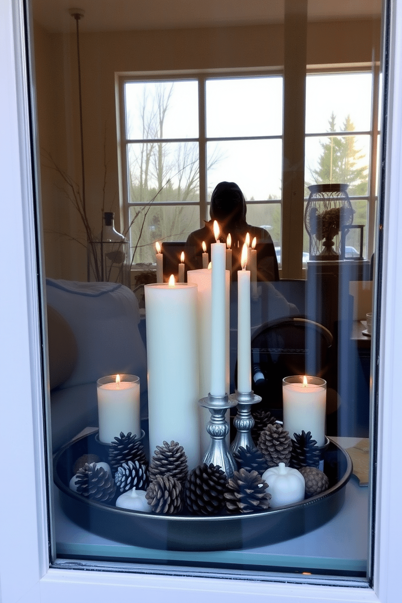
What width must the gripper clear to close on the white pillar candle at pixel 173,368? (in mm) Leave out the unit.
70
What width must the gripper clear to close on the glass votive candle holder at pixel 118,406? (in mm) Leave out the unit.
64
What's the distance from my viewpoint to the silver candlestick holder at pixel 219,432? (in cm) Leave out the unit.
88.2
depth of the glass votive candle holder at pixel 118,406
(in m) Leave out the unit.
0.997
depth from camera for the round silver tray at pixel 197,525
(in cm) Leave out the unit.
83.0
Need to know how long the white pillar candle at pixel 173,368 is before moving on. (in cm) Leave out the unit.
26.2
